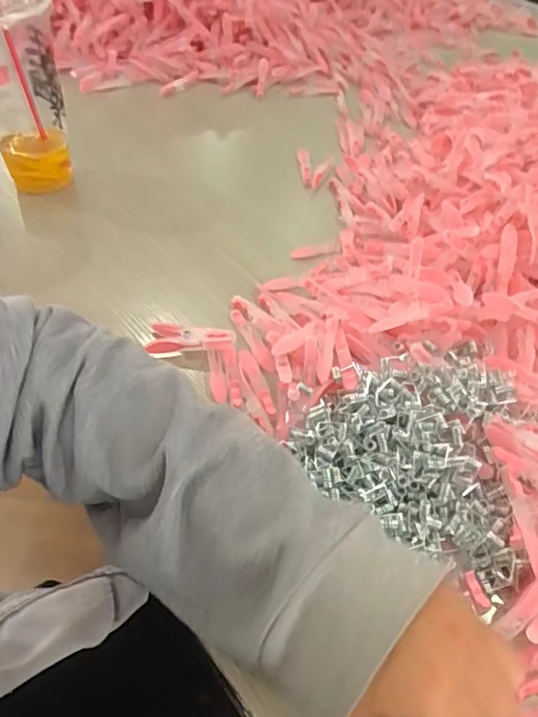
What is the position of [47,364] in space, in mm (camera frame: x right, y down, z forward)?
(-137, 4, 327)

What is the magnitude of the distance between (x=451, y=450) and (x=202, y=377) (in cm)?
21.3

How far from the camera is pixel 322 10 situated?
1.00 m

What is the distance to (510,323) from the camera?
1.637ft

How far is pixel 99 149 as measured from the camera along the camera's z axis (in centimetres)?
69.4

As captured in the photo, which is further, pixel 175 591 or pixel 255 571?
pixel 175 591

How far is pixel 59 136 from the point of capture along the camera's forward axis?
60.3 cm

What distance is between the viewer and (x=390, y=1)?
1100 millimetres

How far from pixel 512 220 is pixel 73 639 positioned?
564 mm

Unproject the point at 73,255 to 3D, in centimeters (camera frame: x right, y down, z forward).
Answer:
(-20.5, -10.6, 56.5)

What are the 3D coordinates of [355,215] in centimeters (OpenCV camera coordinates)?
(9.6, -15.8, 61.0)

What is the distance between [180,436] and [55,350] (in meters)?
0.11

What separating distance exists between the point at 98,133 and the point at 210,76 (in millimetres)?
221

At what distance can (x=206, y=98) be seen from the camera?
2.715ft

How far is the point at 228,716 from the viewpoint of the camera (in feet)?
1.60

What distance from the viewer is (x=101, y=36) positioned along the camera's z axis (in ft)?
2.80

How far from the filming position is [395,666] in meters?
0.23

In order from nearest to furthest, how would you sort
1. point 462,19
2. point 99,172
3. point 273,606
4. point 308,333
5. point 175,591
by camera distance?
point 273,606, point 175,591, point 308,333, point 99,172, point 462,19

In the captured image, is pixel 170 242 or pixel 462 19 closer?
pixel 170 242

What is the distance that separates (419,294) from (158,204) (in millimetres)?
316

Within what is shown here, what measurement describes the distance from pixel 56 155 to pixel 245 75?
371 mm

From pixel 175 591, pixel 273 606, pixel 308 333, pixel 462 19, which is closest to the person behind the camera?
pixel 273 606

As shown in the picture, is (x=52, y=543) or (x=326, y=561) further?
(x=52, y=543)
